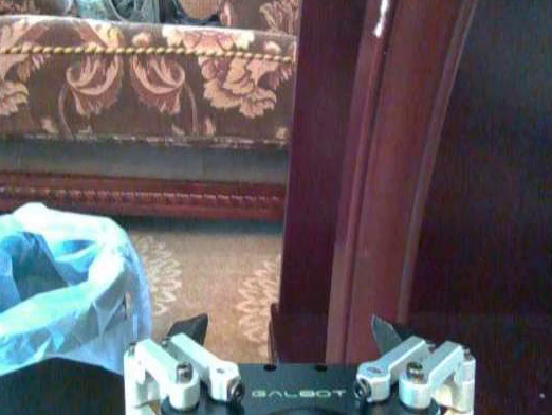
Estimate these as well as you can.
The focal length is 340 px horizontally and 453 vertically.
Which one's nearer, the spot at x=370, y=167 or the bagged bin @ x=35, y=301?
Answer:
the spot at x=370, y=167
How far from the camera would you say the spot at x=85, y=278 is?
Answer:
roughly 50.9 cm
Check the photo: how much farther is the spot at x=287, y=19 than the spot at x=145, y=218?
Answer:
roughly 27.2 cm
